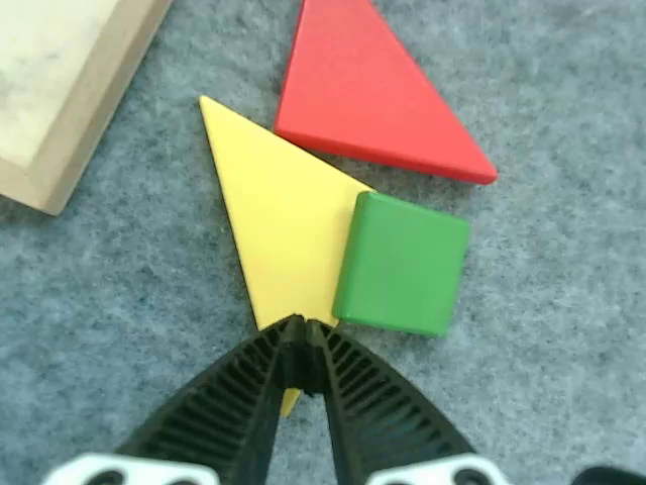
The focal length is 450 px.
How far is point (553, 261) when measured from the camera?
0.14m

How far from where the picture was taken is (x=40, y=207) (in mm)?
123

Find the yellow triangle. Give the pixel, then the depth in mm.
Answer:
(284, 222), 128 mm

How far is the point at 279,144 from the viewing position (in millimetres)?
131

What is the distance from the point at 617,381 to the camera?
0.14 meters

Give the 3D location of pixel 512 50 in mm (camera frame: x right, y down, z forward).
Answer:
(58, -63, 150)

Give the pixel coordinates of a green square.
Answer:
(403, 265)

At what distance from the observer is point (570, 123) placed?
0.487 feet

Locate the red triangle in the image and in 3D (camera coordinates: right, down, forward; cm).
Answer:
(363,85), at (0.8, -4.7, 13.6)

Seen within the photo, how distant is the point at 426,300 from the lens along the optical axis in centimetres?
12.6

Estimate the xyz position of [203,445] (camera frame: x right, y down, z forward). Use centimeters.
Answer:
(-2.3, 3.6, 8.1)

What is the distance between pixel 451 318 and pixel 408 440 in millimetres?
62

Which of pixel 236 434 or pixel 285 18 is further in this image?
pixel 285 18

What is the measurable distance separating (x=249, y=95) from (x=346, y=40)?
1.33 inches

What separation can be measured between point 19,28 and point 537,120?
16.4cm

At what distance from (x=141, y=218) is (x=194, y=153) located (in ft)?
0.08

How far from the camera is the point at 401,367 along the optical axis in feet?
0.44

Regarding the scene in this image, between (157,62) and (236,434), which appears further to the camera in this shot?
(157,62)

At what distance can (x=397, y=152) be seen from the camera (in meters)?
0.13
